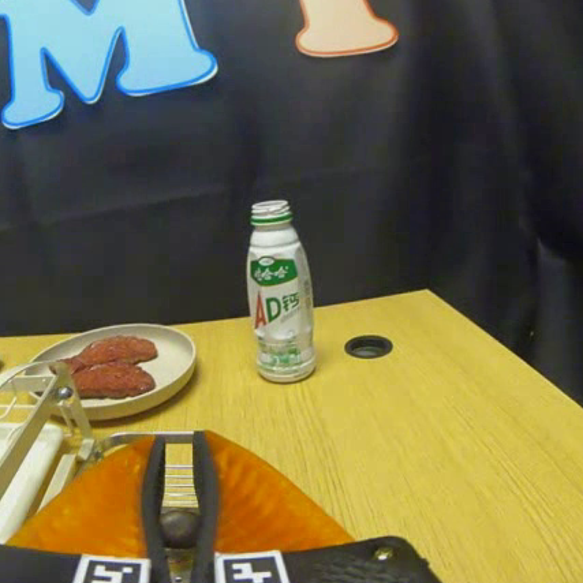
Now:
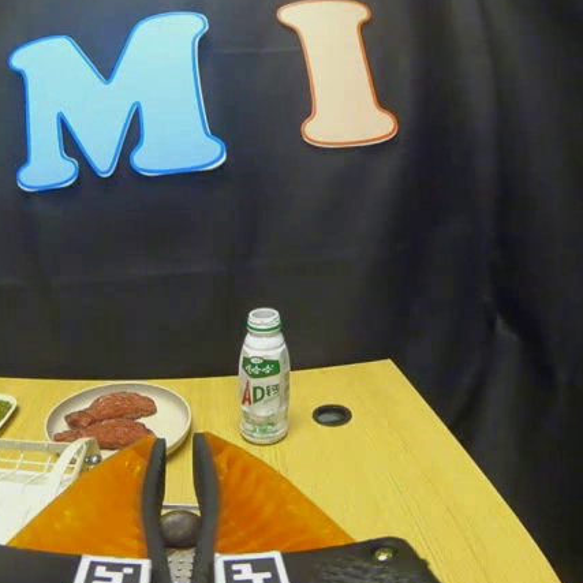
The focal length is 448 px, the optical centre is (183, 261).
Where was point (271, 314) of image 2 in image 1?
[277, 204]
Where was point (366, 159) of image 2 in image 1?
[368, 70]
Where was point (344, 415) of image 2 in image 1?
[384, 347]
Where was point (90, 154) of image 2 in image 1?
[75, 83]
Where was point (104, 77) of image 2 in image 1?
[86, 9]
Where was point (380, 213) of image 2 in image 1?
[393, 125]
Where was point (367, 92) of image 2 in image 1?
[360, 3]
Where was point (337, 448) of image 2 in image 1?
[380, 382]
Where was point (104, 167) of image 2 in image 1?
[90, 93]
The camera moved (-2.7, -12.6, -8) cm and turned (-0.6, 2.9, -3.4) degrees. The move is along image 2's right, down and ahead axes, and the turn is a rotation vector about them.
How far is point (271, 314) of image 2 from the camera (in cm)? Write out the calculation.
In image 1: (277, 204)
Lens distortion: too large to triangulate
Estimated depth ~ 49.3 cm
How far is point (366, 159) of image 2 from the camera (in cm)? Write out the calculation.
In image 1: (368, 70)
Lens distortion: too large to triangulate
Estimated depth ~ 64.7 cm
